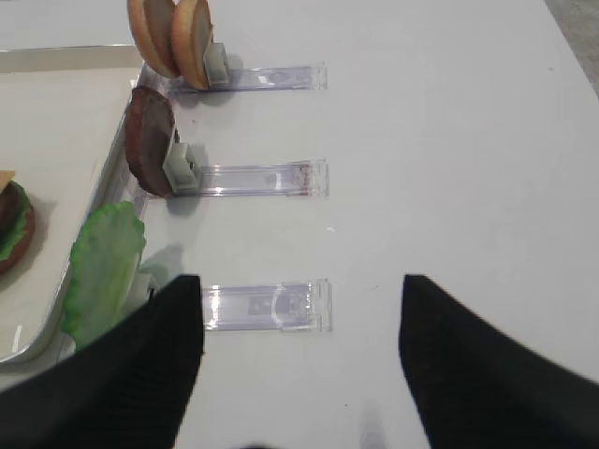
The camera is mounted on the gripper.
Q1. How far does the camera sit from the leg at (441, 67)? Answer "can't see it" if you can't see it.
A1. can't see it

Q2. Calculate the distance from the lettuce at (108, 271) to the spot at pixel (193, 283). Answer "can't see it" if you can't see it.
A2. 16.7 cm

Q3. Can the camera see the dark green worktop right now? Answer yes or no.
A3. No

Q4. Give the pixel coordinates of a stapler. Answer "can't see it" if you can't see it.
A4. can't see it

